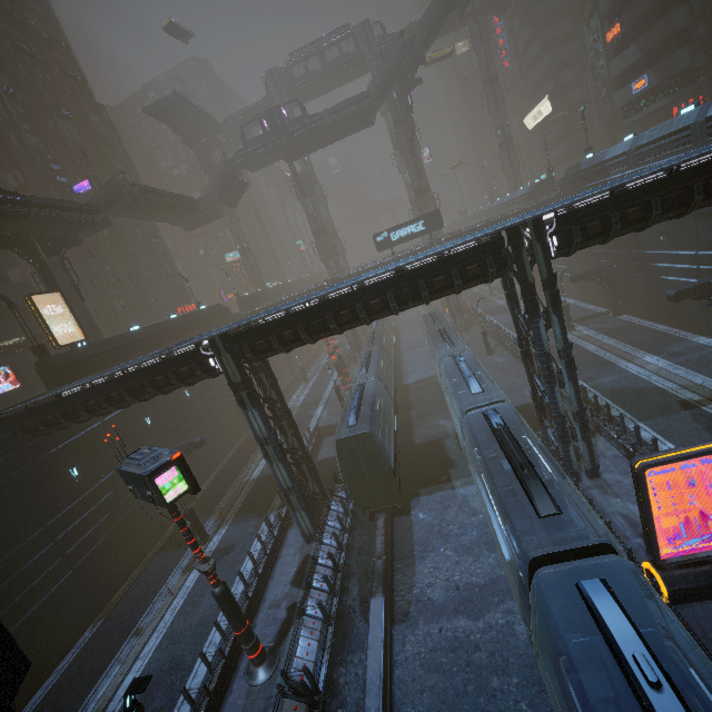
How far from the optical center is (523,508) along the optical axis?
11148 millimetres

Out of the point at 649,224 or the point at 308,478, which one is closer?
the point at 649,224

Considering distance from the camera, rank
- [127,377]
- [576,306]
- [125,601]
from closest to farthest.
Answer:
[127,377] < [125,601] < [576,306]

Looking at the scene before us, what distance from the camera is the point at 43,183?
36.4m

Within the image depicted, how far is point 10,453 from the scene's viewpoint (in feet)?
59.7

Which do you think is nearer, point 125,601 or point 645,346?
point 125,601

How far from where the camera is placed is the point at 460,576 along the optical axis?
15367 mm

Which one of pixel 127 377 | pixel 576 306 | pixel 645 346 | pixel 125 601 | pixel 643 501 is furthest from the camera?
pixel 576 306

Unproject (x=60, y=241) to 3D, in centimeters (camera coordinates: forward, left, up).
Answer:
(2894, 2401, 927)

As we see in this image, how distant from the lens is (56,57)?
154 feet

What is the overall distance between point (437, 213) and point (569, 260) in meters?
15.6

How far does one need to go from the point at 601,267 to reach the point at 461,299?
2223 cm

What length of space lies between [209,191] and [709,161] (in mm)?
49439

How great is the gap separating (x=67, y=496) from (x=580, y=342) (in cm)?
3810

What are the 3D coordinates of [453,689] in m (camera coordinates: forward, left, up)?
(11.73, -3.21, -10.98)

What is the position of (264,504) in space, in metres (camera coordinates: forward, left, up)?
(24.23, 6.25, -10.11)

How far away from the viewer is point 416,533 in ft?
60.7

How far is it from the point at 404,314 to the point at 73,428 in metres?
64.1

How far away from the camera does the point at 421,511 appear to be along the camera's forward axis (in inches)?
783

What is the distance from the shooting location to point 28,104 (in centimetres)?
3950

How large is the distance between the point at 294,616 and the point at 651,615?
12.8m

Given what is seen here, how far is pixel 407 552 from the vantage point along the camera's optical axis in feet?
57.7
